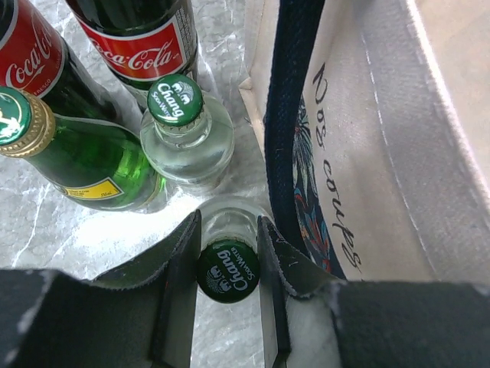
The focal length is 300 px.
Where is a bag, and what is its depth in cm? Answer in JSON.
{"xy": [353, 195], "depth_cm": 11.4}
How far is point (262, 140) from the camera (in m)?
0.31
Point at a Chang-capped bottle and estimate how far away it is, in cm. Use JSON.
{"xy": [187, 141], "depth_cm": 16.8}
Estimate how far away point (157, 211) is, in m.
0.30
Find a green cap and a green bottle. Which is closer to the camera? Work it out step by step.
Green cap: at (174, 101), depth ≈ 14.4 cm
Green bottle: at (93, 159), depth ≈ 17.3 cm
Depths: 14.4 < 17.3
Answer: green cap
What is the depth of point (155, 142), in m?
0.18
